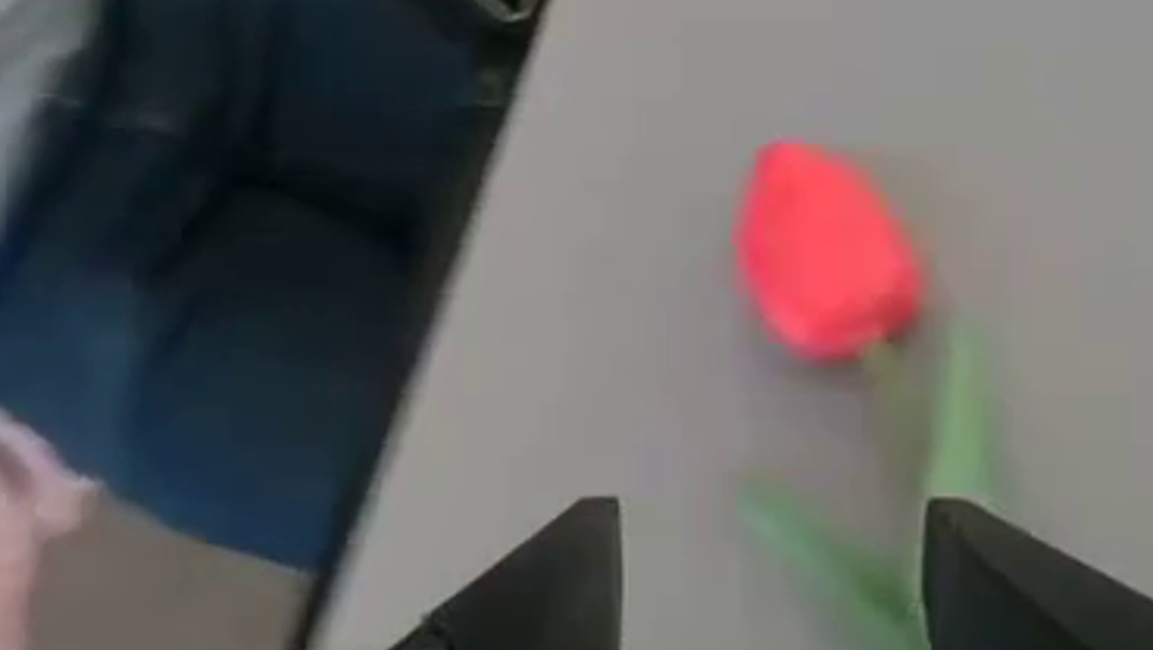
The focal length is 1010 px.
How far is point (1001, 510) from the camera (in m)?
0.194
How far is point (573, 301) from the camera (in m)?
0.254
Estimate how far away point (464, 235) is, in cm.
27.7
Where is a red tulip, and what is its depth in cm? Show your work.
Position in the image: (823, 248)
Endpoints: (769, 145), (870, 346)
Size in the image = √((870 - 769)² + (346 - 145)²) = 225 px
Physical size ≈ 4.7 cm
Distance = focal length × physical size / size in the image = 1010 × 4.7 / 225 = 21.1 cm
